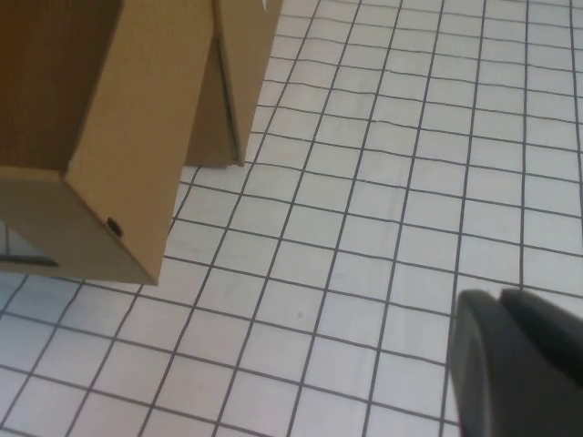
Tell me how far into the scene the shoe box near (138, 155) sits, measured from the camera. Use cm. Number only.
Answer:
26.7
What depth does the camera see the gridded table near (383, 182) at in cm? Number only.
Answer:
49.3
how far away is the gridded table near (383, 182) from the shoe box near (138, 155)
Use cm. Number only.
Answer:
27.7
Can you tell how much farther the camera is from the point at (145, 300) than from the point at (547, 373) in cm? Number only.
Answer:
37.8
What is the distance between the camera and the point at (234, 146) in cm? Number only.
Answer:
49.2
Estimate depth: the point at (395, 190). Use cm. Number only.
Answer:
48.7
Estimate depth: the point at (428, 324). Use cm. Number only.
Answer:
40.7
